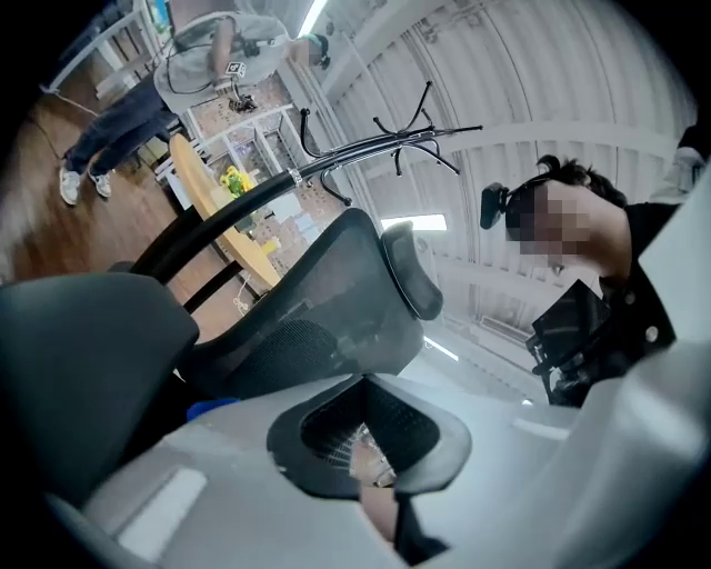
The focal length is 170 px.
**The spot at pixel <300, 190> is how far from the camera?**
The spot at pixel <300, 190> is at a depth of 2.34 meters.

**Say whether the backrest located at <323, 299> is located less than 0.2 meters from the camera that shot this.**
no

**What depth does the camera see the spot at pixel <333, 213> at?**
The range from the camera to the spot at pixel <333, 213> is 2.71 meters.

